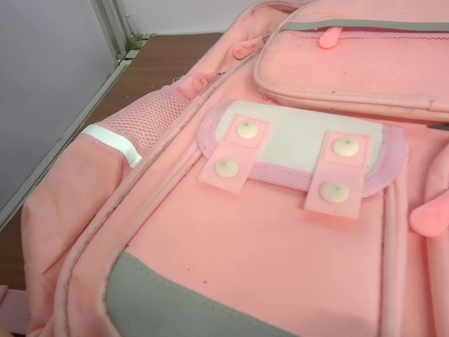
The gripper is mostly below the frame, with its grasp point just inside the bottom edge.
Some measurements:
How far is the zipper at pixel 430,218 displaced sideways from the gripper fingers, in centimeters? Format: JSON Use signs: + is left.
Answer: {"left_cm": -9.1}
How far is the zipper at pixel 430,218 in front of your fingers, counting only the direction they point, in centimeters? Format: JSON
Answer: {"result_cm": 4.1}
